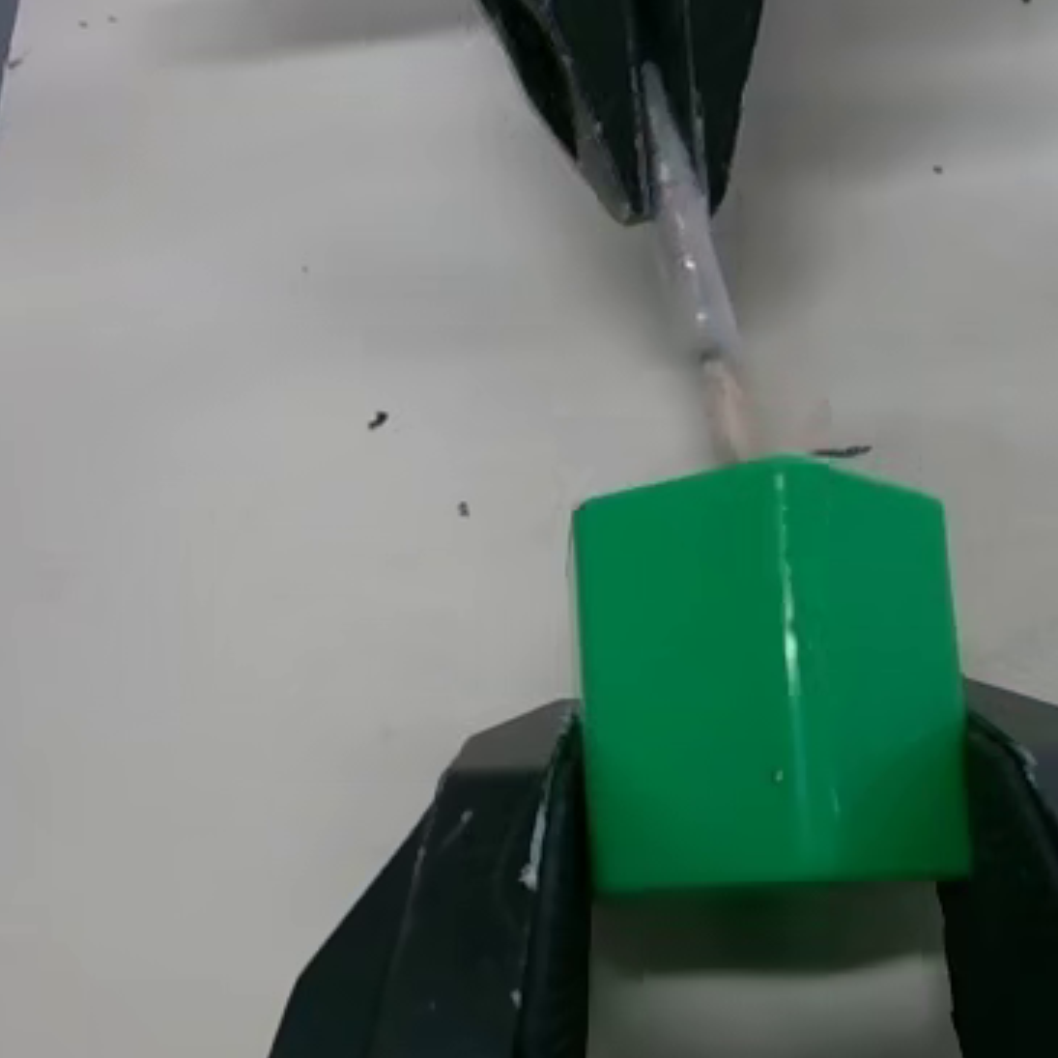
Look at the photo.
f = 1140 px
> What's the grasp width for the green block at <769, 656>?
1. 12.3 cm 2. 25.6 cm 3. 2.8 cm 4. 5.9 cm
3
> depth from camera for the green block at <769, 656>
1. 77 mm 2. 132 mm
1
